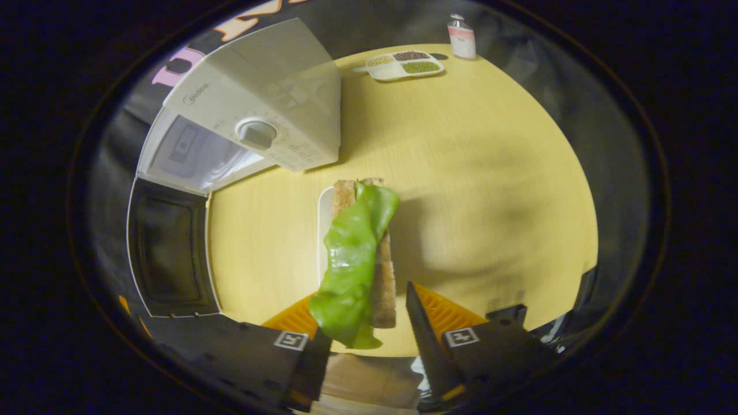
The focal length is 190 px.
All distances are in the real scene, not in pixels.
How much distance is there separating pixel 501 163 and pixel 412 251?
7.21 inches

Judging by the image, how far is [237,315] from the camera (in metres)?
0.29

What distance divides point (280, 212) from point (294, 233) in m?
0.05

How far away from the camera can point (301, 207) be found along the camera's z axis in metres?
0.28

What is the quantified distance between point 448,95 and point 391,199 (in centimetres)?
27.6

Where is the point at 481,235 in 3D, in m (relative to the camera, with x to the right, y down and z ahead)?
(0.136, 0.031, 0.195)

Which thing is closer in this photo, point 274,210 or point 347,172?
point 347,172

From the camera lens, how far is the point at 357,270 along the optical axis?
0.10 metres

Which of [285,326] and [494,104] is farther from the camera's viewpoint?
[494,104]

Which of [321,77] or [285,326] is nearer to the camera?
[285,326]

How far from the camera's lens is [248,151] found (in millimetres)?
288

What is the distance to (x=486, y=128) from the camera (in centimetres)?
21.1

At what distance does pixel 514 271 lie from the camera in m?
0.17

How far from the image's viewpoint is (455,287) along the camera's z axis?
0.19 meters

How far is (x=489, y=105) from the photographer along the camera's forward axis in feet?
0.69

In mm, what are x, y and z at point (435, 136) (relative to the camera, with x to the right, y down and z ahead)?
(93, -123, 233)

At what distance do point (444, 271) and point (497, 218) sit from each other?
3.96 inches
